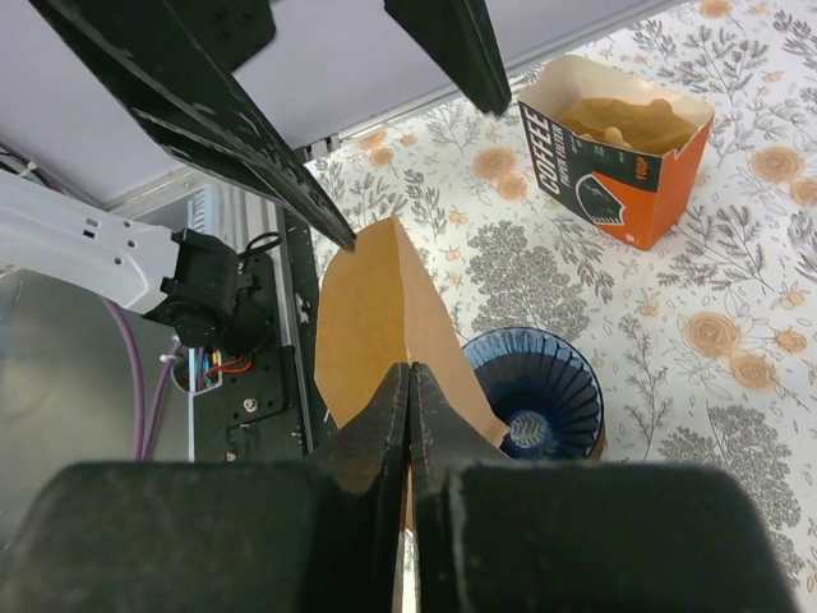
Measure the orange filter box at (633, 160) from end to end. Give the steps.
Real size ≈ 15.2 cm
Edges: (522, 120), (694, 183)
Apparent size = √((694 - 522)² + (183 - 120)²) = 183 px
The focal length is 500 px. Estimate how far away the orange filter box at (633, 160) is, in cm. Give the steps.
Distance from the camera = focal length × real size / apparent size = 500 × 15.2 / 183 = 41.5 cm
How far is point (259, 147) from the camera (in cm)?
13.9
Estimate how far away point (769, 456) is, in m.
0.366
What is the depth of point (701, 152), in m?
0.386
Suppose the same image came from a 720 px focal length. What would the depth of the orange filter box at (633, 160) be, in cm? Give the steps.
Distance from the camera = focal length × real size / apparent size = 720 × 15.2 / 183 = 59.8 cm
